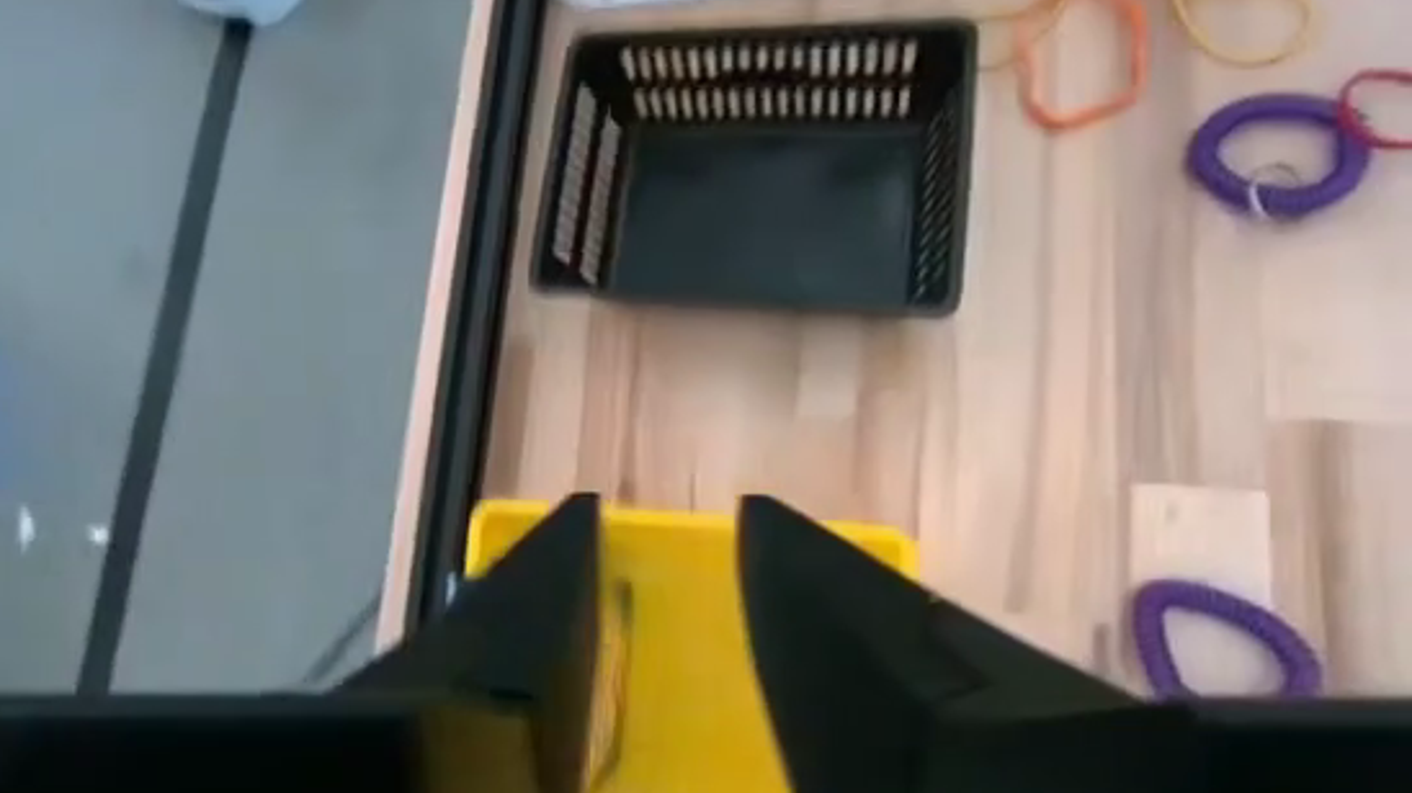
Question: Which half of the frame is the worse place to drop a tool that must not touch the purple coil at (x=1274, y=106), left or right?
A) right
B) left
Answer: A

Question: To get the purple coil out of the picture by the shortest sideways route, do I slide it left or right?
A) left
B) right
Answer: B

